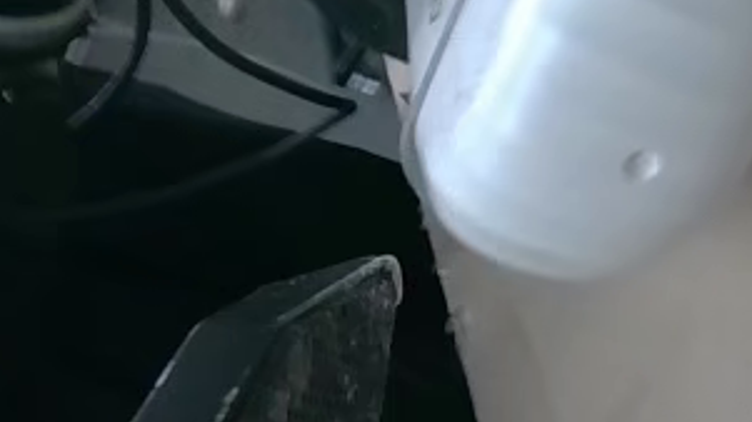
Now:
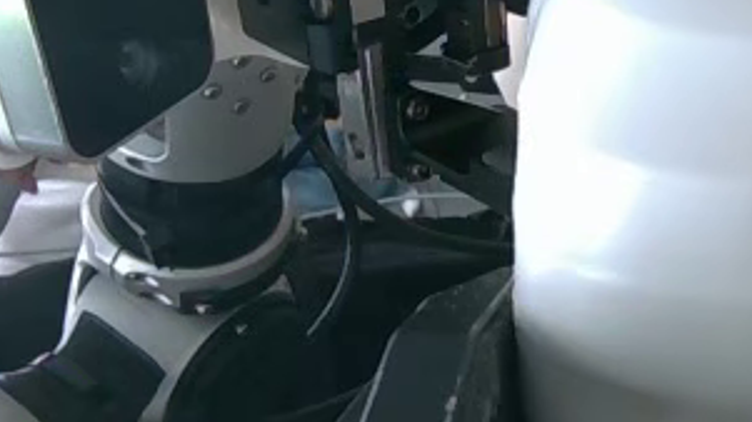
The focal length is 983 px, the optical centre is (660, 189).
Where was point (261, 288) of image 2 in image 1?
[37, 59]
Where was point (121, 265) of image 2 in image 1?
out of view
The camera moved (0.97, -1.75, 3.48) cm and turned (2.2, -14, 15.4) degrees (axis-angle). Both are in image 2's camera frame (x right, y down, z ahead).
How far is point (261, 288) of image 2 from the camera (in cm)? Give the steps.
Same point in image 1: (37, 59)
Lens distortion: too large to triangulate
Depth ≈ 33.7 cm
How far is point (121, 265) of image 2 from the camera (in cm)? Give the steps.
Same point in image 1: out of view, so can't triangulate
Depth ≈ 31.3 cm
